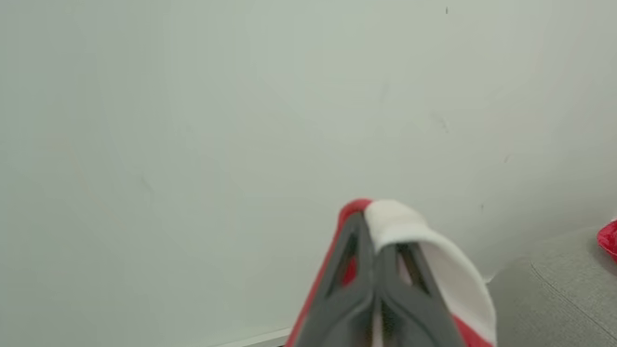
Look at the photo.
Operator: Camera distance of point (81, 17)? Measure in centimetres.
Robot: 51.0 cm.
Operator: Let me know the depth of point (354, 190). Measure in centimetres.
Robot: 71.1 cm.
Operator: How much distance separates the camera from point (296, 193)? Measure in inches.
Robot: 26.8 in.
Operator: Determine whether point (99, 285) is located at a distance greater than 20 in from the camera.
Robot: Yes.
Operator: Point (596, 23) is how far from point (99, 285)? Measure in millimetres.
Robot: 883 mm.
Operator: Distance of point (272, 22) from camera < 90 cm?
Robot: Yes.
